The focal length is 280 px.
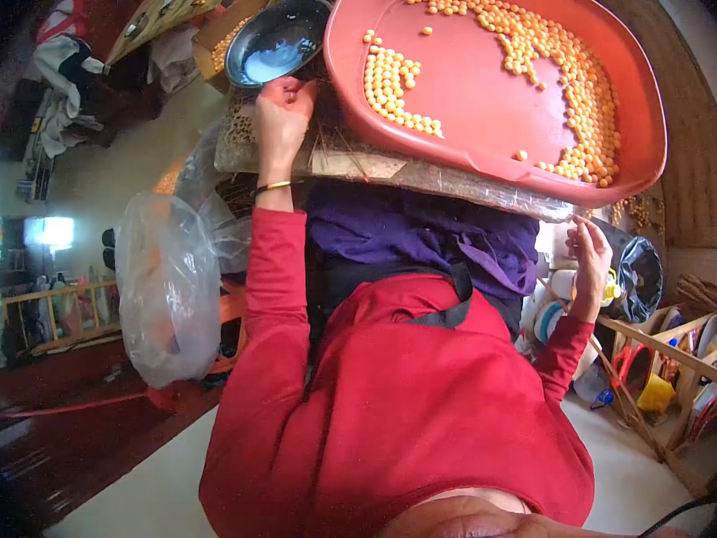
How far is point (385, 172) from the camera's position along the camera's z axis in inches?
14.04

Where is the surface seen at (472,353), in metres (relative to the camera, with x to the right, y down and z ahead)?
(0.112, 0.083, 0.247)

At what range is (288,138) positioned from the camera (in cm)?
27.2

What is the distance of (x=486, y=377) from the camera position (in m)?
0.228

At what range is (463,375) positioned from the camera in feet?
0.738

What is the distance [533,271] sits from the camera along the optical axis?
1.298ft

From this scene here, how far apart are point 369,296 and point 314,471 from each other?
248 millimetres

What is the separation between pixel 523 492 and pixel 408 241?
38.3 cm

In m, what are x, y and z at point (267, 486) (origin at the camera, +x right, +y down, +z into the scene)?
(-0.063, 0.144, 0.133)

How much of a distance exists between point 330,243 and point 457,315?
9.74 inches

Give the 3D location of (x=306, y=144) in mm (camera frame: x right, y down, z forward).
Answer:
(-78, -183, 372)

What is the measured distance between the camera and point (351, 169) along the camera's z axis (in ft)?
1.201

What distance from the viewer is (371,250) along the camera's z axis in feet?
1.472

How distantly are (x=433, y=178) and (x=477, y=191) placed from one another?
6.3cm

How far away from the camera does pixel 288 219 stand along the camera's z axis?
31.2 centimetres

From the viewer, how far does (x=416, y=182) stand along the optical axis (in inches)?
13.77
